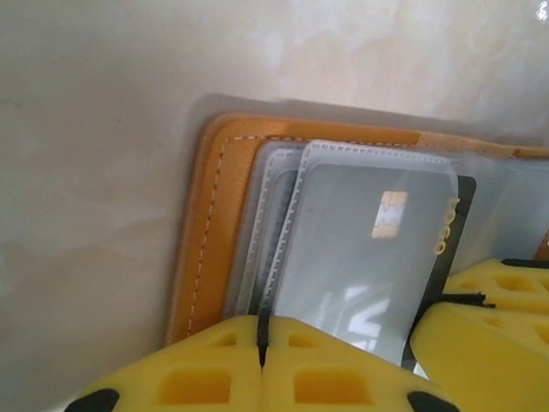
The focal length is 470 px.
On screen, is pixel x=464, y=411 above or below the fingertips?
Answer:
Below.
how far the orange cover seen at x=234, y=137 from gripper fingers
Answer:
Approx. 43 millimeters.
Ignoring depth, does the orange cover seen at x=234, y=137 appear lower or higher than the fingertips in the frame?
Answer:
Higher.
